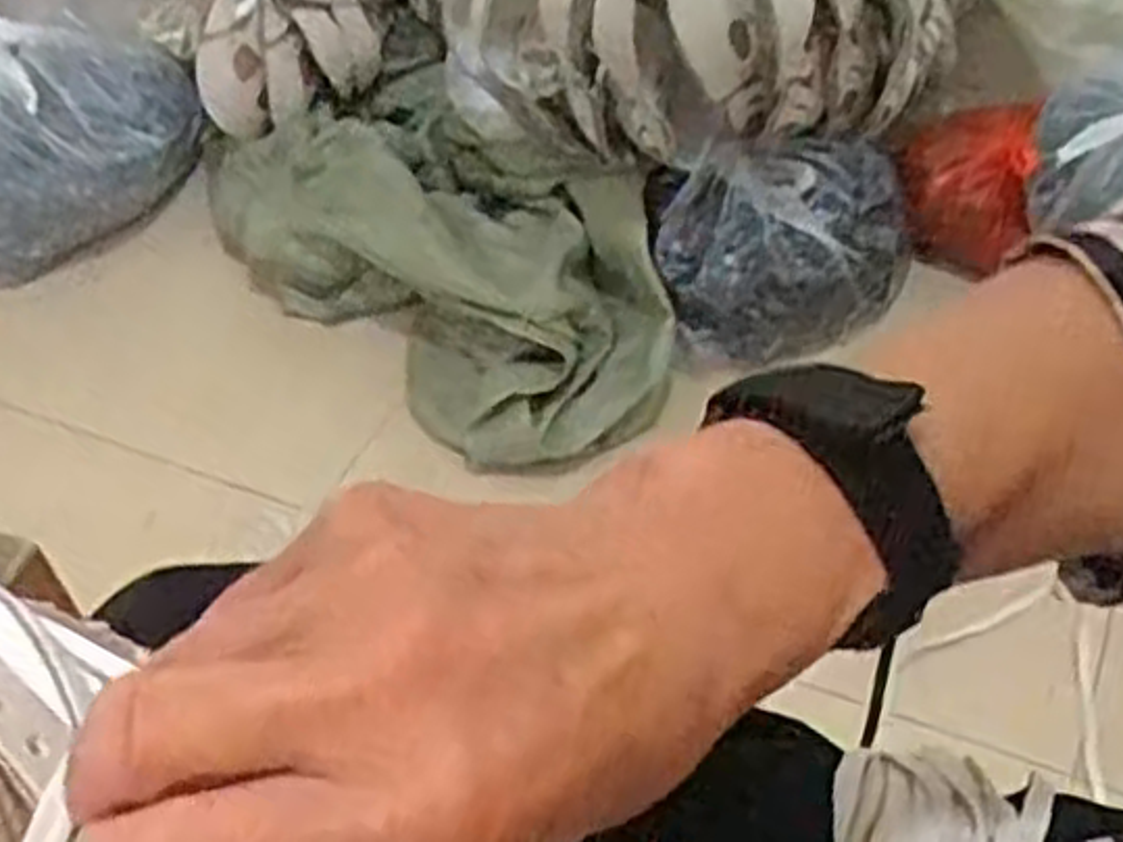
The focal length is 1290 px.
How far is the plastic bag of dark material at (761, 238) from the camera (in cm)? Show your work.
Endpoints: (649, 251), (911, 251)
Actual size ≈ 22.0 cm
Size in the image = 911 - 649 = 262 px
Depth = focal length · actual size / size in the image = 1290 · 22.0 / 262 = 108.3 cm
